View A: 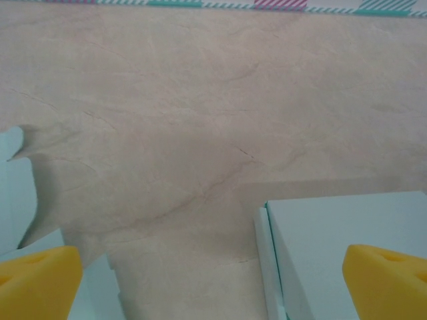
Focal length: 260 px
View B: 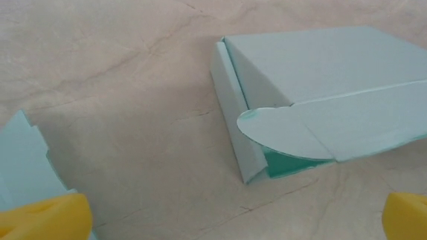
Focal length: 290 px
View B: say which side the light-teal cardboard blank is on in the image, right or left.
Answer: left
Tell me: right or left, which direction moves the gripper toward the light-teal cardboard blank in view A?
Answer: left
